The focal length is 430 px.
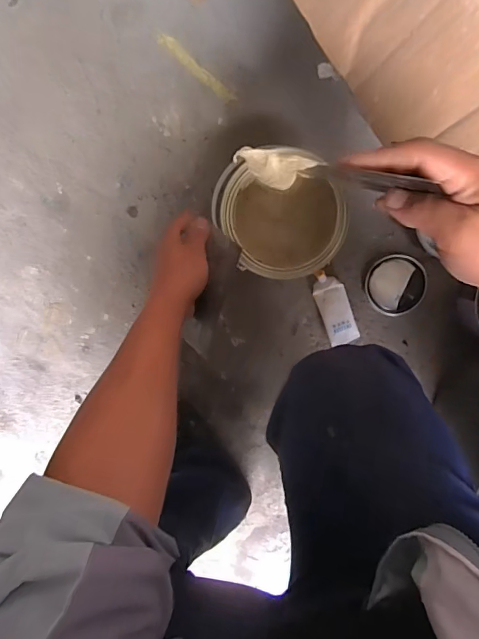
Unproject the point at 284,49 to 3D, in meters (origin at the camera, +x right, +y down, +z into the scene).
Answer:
(0.066, -0.396, 0.634)

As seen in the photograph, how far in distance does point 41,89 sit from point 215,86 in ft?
0.898

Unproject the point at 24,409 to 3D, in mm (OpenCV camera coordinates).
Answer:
(-376, 158, 756)

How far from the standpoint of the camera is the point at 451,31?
1.106ft

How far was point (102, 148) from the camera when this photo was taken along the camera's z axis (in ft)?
2.257

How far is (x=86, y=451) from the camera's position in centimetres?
33.0

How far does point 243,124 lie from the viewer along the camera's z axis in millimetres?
676

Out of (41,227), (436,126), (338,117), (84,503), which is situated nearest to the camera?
(84,503)

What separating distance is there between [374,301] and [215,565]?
0.543 metres

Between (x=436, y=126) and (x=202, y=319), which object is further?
(x=202, y=319)

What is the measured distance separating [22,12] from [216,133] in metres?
0.354

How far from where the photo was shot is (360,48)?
15.56 inches

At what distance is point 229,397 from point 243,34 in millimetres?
563

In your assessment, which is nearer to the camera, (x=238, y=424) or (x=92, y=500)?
(x=92, y=500)

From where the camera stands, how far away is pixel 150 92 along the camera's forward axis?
0.675 meters

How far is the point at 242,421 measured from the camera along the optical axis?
2.415 ft

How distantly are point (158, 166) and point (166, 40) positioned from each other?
0.605 feet

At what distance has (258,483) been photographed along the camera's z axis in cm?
74.9

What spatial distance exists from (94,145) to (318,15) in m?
0.414

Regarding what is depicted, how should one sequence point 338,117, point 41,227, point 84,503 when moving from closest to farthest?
point 84,503, point 338,117, point 41,227

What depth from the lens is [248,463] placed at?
74.7cm

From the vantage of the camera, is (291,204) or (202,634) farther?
(291,204)

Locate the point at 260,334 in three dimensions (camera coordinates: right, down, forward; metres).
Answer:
(0.035, 0.025, 0.710)
